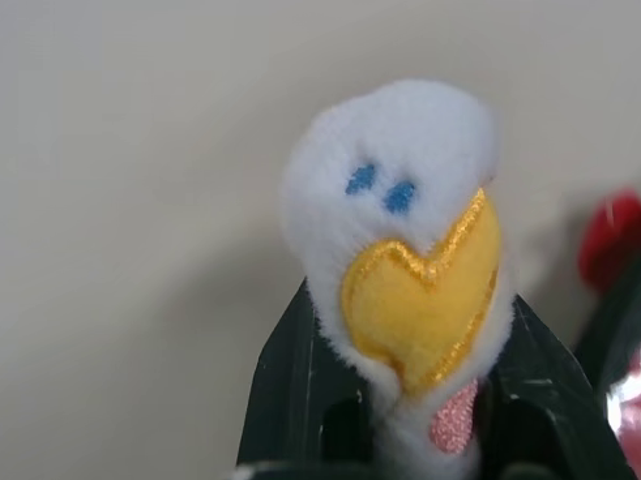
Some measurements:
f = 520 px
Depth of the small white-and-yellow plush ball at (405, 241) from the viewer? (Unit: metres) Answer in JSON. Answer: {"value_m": 0.06}
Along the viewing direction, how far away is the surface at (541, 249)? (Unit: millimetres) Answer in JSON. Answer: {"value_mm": 135}
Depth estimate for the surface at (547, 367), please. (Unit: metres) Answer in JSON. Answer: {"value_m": 0.07}
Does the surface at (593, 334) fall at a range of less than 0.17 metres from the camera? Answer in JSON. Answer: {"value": true}
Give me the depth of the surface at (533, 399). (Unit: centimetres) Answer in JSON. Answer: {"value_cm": 6}
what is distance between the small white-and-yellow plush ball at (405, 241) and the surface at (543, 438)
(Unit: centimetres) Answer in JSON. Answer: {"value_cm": 3}
